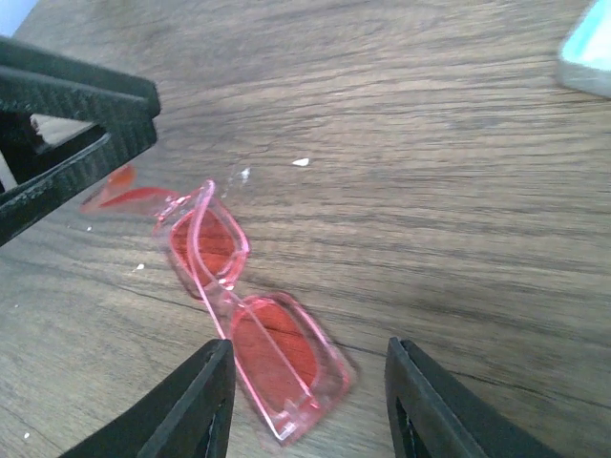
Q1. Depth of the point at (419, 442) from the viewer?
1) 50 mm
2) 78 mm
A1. 2

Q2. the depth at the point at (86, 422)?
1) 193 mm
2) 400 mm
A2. 1

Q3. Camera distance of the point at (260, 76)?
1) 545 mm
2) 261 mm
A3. 2

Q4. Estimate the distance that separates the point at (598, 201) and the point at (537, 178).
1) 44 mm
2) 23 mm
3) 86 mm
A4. 2

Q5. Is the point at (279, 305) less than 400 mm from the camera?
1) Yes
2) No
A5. 1

